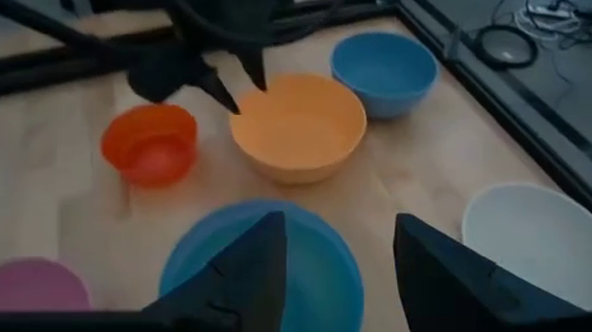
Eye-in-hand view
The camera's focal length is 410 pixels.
<question>Is the white bowl at (543, 244) to the gripper's left or to its right?</question>
<answer>Right.</answer>
<question>How far to the left or right of where the gripper is pointing is the pink bowl at (9, 287) in centimeters?</question>
<answer>27.9 cm left.</answer>
<question>Up or down in the image to point at the white bowl at (543, 244)?</question>
<answer>Down.</answer>
<question>In 3D, how far are the fingertips from the light blue bowl at (306, 274) in centimeters?</question>
<answer>Approximately 27.3 cm.</answer>
<question>how far do I still have to push forward to be even with the pink bowl at (9, 287)
Use centimeters.</question>
<answer>Approximately 21.9 cm.</answer>
<question>how far till the fingertips are even with the white bowl at (543, 244)
Use centimeters.</question>
<answer>Approximately 29.5 cm.</answer>
